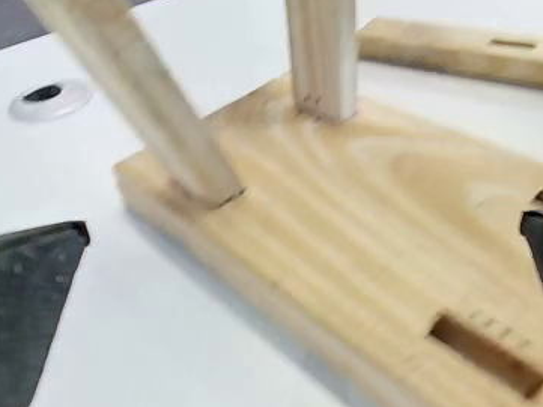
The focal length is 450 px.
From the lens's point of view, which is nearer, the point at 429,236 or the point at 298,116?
the point at 429,236

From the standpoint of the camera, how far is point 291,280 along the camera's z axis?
18.2 cm

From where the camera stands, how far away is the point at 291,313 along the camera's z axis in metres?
0.18

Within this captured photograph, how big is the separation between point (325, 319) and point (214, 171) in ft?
0.28

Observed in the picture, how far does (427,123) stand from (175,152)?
144mm

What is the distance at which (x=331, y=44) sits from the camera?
0.24m

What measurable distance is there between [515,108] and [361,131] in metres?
0.12

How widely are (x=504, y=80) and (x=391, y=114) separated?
117mm

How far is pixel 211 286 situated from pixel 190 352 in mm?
35

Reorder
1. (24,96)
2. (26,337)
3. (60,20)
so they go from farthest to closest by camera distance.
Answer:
(24,96) > (60,20) > (26,337)

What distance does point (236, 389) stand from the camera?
179 millimetres

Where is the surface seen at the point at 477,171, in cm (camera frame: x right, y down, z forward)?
(10.1, -1.5, 22.3)

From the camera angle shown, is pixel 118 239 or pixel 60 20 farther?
pixel 118 239

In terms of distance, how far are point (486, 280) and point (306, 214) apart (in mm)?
79

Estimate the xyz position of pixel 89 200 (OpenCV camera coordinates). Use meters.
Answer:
(-0.109, -0.002, 0.272)

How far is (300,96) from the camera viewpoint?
0.27 meters

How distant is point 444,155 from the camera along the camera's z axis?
234mm

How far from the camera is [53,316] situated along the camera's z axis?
84mm

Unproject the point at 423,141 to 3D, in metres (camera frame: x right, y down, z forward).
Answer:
(0.081, -0.033, 0.244)

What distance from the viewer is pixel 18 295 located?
0.245ft

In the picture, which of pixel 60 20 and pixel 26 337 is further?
pixel 60 20

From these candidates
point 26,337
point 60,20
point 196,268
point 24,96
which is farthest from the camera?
point 24,96

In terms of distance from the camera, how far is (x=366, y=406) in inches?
6.65
